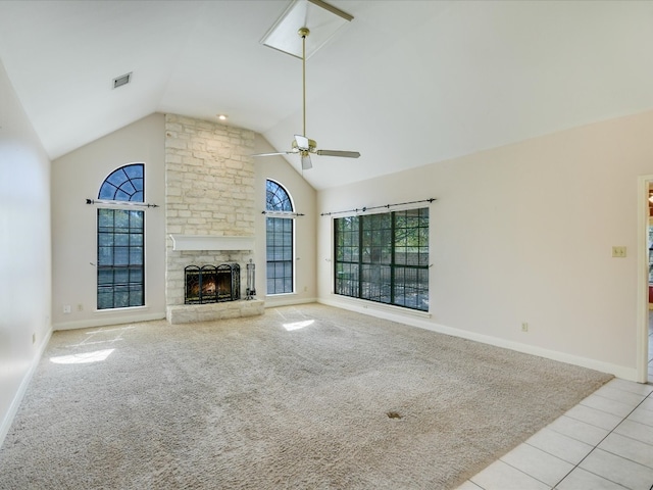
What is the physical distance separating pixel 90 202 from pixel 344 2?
5019 millimetres

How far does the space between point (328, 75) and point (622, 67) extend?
126 inches

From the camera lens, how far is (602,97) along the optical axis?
3.47 m

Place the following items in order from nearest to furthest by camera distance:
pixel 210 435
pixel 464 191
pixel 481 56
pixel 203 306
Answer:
pixel 210 435 < pixel 481 56 < pixel 464 191 < pixel 203 306

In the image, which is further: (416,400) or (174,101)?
(174,101)

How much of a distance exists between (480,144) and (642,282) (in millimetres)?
2451

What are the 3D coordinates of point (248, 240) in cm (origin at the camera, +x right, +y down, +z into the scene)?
(-156, -9, 671)

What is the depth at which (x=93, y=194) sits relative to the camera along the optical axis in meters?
5.63

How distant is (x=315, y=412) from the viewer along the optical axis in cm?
276

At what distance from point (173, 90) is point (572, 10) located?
499 cm

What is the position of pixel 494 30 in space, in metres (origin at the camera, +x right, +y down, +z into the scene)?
(1.63, -2.09, 3.25)

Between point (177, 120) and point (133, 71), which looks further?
point (177, 120)

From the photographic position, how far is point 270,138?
718 cm

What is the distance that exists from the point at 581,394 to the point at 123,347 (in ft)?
17.4

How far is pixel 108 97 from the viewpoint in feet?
13.9

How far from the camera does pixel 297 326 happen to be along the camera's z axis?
5742 millimetres

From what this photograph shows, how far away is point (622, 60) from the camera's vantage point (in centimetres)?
309

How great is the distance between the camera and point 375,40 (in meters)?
3.79

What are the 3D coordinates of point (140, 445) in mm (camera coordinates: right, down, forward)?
(-1284, 1382, 2309)

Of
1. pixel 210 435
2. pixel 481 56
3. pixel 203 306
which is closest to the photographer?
pixel 210 435

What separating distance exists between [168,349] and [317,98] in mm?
4332

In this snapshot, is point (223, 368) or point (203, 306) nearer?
point (223, 368)

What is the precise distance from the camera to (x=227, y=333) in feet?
17.3
